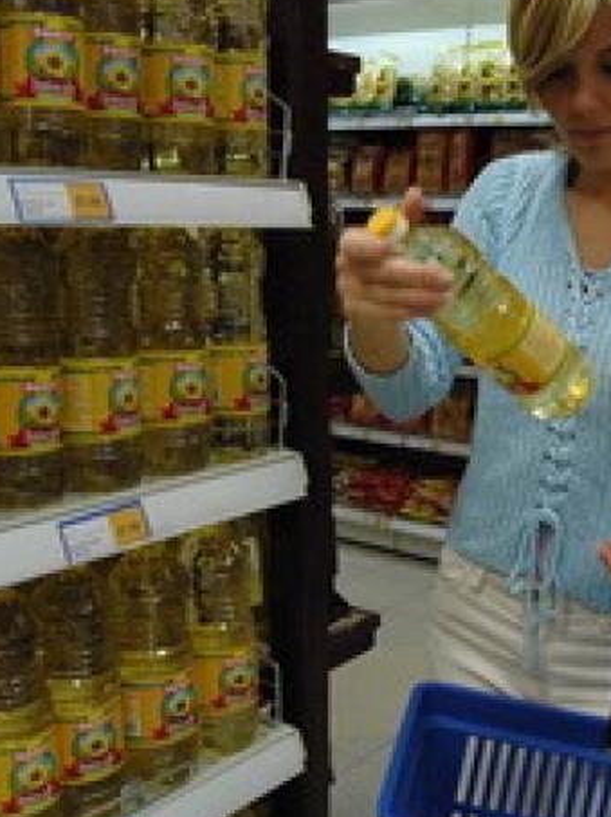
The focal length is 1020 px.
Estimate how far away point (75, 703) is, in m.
1.301
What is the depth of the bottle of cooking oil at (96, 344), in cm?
128.6
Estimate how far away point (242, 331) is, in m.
1.507
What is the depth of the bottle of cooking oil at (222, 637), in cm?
148.3
